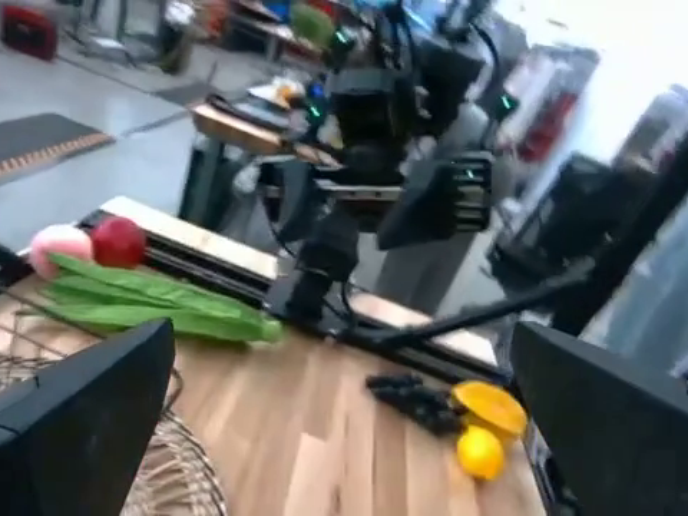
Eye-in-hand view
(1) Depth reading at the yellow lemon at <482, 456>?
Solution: about 22.5 inches
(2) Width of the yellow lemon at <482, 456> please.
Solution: about 2.2 inches
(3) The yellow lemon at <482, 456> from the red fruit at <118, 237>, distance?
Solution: about 22.3 inches
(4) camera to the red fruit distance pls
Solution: about 25.9 inches
